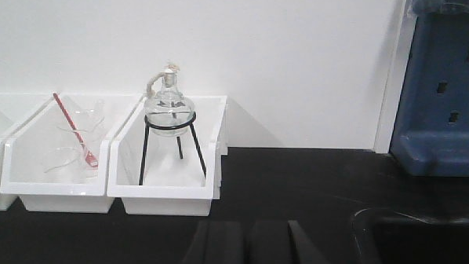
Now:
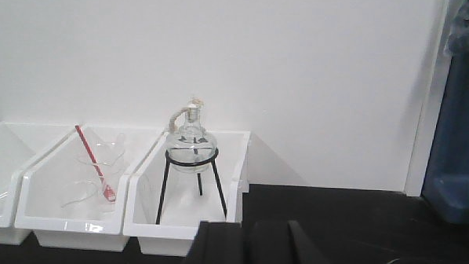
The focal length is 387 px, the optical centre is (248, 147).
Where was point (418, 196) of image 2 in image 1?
[386, 152]
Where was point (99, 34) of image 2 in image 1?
[71, 0]
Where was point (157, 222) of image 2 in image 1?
[140, 183]
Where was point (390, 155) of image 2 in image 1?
[360, 115]
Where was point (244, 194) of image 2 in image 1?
[223, 156]
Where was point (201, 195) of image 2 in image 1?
[181, 157]
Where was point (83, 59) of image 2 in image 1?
[56, 26]
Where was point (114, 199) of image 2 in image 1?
[96, 165]
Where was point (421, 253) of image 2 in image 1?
[387, 203]
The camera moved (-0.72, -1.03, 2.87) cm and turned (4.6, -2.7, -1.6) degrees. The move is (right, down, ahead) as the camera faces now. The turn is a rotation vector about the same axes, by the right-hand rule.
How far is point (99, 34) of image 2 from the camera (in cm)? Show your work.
Match in image 1: (71, 0)
Lens distortion: small
Corrected for the turn = (71, 0) rotated by (-4.6, 2.7, 1.6) degrees = (100, 33)
Shift in x = 100 - 99 = 1 px, too small to triangulate
Depth ≈ 66.0 cm
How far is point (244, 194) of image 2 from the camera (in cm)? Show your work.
Match in image 1: (223, 156)
Lens distortion: small
Corrected for the turn = (223, 156) rotated by (-4.6, 2.7, 1.6) degrees = (241, 187)
Shift in y = 187 - 194 = -7 px, too small to triangulate
Depth ≈ 72.9 cm
